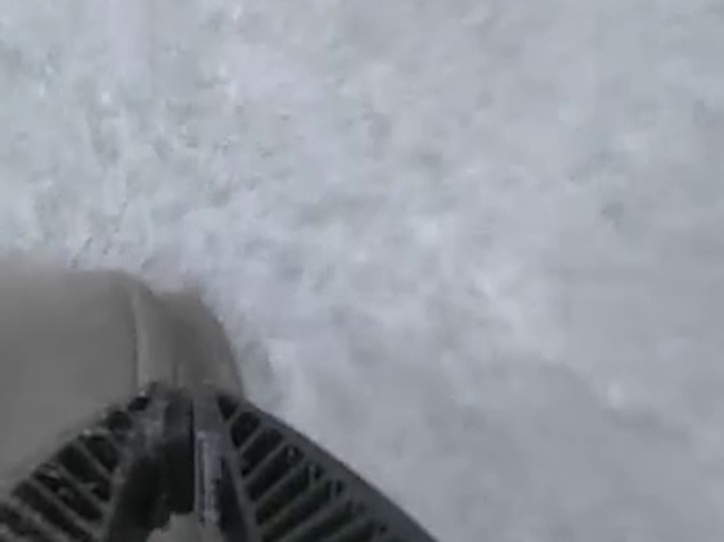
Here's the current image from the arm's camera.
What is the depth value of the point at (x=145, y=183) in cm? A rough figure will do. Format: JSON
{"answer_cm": 19}
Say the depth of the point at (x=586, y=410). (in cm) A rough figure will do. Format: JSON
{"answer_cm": 21}
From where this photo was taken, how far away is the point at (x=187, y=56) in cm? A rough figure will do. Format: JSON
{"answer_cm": 19}
